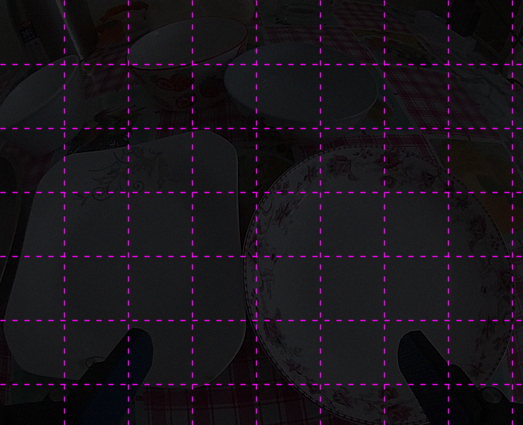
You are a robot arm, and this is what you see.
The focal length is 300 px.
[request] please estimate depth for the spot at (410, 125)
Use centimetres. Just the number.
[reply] 25.2
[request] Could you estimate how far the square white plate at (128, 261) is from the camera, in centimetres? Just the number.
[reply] 18.1
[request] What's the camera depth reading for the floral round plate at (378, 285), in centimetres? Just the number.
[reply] 17.0
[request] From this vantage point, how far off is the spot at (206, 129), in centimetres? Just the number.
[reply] 25.1
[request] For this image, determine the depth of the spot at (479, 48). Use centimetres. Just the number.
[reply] 39.5
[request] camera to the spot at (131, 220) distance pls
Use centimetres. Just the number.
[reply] 19.7
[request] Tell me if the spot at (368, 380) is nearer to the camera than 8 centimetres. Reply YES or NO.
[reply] NO
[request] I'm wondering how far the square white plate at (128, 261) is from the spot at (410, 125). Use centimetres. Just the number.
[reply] 26.7
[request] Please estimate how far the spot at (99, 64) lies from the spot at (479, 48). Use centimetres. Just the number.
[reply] 65.9
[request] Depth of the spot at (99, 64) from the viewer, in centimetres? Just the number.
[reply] 34.4
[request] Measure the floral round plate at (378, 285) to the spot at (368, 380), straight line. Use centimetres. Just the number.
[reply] 5.9
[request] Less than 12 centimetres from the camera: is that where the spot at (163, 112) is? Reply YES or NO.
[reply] NO
